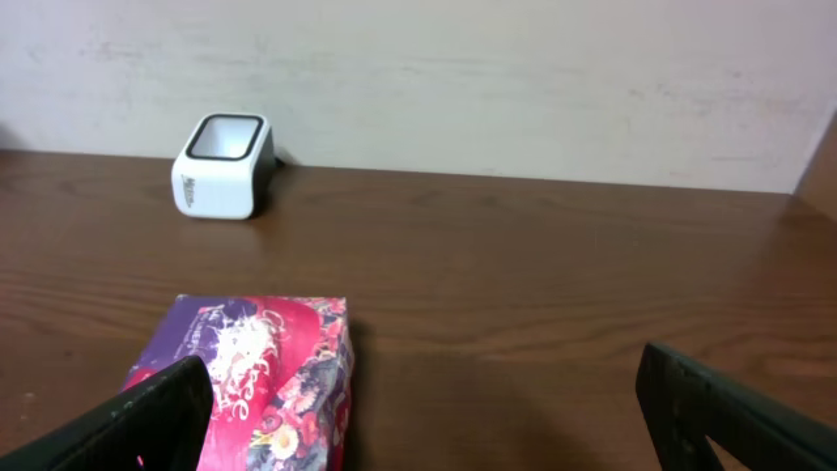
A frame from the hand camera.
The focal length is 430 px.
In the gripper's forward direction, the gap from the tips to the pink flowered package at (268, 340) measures 0.12 metres.
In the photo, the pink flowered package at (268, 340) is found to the left of the gripper.
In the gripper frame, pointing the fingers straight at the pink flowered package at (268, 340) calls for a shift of 0.08 metres to the left and 0.08 metres down.
